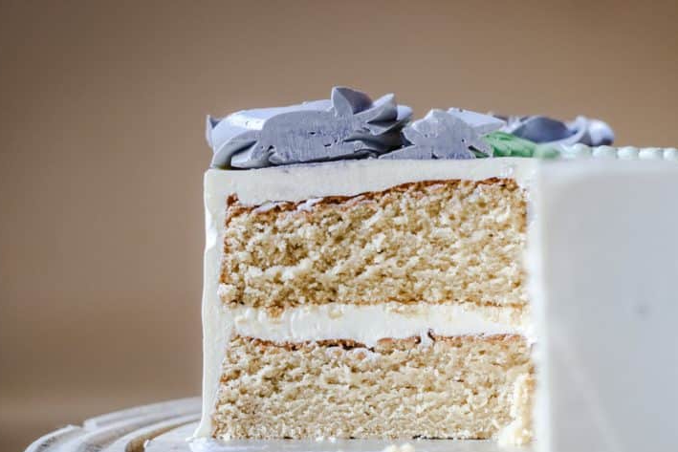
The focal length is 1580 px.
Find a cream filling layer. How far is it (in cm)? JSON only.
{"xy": [379, 321], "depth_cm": 47.8}
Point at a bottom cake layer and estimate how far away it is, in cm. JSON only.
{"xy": [377, 388], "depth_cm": 47.8}
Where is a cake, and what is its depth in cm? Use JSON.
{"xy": [525, 292], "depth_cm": 47.3}
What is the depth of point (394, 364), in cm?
47.7
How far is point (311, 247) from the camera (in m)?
0.48
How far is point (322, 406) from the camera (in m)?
0.48
